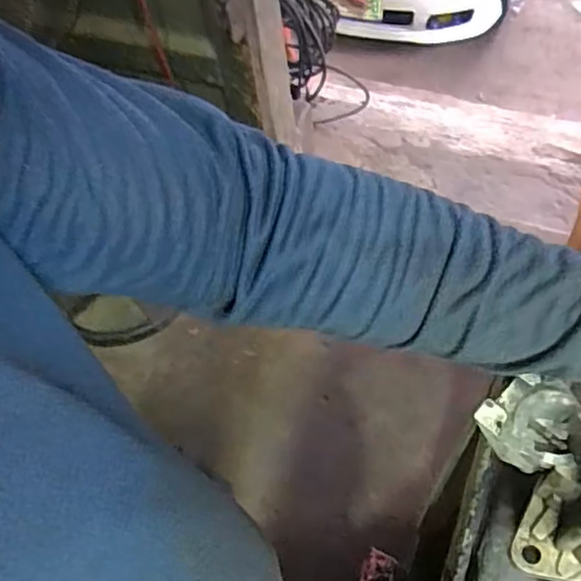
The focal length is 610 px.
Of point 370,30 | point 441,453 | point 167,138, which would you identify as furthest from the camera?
point 370,30

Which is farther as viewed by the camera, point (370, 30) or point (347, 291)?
point (370, 30)

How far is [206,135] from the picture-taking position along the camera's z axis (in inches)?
12.58

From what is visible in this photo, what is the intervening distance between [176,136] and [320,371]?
1.145 m

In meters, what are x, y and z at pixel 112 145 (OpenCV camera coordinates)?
(-0.076, -0.062, 0.278)

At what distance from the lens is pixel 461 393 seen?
1.298 metres

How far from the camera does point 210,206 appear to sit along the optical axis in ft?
1.031

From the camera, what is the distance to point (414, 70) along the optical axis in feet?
8.999

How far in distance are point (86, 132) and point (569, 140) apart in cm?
238.7

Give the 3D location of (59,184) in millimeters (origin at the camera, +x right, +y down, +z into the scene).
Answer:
(-94, -42, 263)

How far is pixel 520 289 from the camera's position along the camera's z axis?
0.302 meters

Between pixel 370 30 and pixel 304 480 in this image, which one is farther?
pixel 370 30

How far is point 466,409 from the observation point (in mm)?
1277

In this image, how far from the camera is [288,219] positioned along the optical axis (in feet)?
1.067

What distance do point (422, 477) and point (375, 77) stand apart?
80.95 inches

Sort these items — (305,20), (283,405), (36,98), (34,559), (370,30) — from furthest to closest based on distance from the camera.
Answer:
(370,30), (305,20), (283,405), (36,98), (34,559)

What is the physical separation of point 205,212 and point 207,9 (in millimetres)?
847

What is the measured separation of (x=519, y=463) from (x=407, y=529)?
845mm

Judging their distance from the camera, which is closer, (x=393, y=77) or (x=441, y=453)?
(x=441, y=453)

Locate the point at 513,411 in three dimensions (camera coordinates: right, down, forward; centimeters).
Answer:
(15.4, 8.3, 40.7)

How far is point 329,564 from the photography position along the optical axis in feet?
3.844

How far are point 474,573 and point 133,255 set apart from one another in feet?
1.371

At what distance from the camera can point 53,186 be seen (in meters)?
0.261
